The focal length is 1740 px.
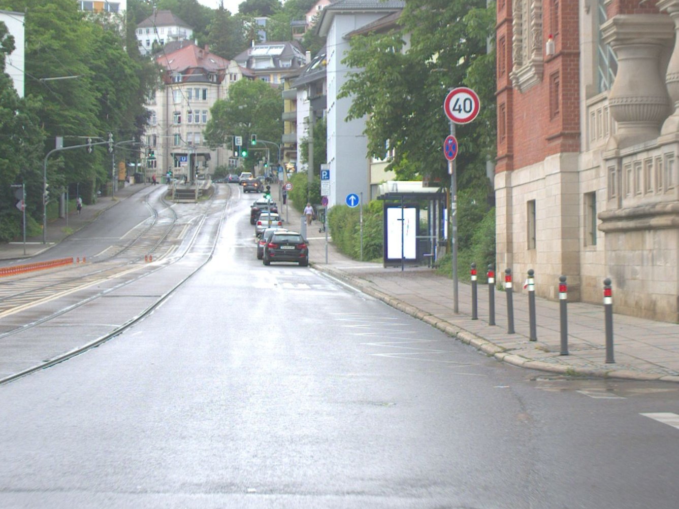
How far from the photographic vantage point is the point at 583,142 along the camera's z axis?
3113 cm

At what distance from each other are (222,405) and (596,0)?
1921cm

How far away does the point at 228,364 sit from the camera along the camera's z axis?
1742cm

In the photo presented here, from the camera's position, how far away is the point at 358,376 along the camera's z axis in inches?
642

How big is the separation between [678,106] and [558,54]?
7.24 metres

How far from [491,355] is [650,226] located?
5890 millimetres

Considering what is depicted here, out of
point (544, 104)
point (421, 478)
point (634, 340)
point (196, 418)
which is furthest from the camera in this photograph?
point (544, 104)

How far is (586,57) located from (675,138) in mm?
7769

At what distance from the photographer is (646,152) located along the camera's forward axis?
85.0 ft

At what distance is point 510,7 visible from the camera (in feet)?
147

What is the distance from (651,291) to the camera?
25167mm

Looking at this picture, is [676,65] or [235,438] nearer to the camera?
[235,438]

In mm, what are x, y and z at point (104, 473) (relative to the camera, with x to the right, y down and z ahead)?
(-1308, 1213, 9669)

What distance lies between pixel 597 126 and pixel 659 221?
6992mm

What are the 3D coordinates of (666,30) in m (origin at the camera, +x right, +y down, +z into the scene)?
(4.96, -3.38, 26.55)

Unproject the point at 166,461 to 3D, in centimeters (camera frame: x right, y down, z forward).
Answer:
(-102, 121, 1026)

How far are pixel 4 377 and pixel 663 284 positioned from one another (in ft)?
37.3

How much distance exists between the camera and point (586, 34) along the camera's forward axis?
102 feet

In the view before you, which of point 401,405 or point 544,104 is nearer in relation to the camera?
point 401,405

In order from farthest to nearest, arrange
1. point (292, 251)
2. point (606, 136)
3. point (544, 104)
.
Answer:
point (292, 251) > point (544, 104) > point (606, 136)

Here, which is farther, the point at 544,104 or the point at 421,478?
the point at 544,104

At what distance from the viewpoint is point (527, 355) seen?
19.3m

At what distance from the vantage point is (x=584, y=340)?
20950 millimetres
